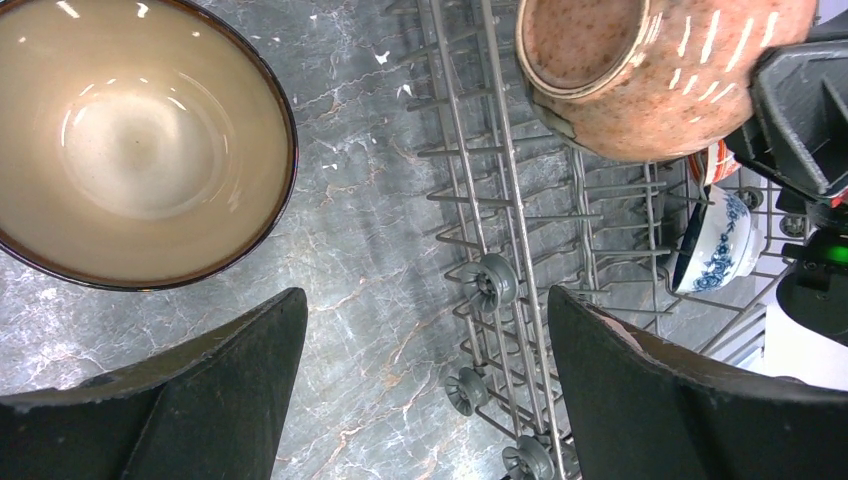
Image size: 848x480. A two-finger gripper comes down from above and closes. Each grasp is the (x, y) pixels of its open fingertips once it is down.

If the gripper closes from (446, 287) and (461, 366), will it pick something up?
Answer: No

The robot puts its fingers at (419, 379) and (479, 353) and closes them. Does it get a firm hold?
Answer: Yes

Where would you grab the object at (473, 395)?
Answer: [[445, 342], [459, 417]]

